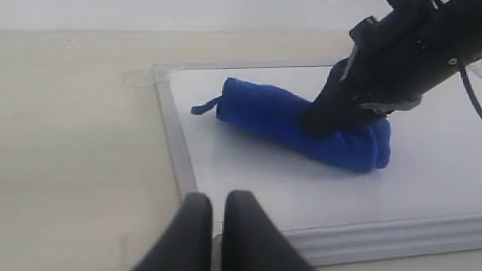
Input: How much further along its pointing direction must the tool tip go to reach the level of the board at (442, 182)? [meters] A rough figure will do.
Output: 0.29 m
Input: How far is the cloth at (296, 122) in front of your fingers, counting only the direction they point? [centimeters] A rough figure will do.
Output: 31 cm
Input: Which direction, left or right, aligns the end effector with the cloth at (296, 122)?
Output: right
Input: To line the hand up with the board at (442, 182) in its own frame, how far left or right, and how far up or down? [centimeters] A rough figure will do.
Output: right: 19 cm; down: 13 cm
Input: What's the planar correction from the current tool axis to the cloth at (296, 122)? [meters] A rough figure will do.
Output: right: 0.06 m; down: 0.09 m
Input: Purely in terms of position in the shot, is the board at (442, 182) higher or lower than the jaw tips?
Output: higher
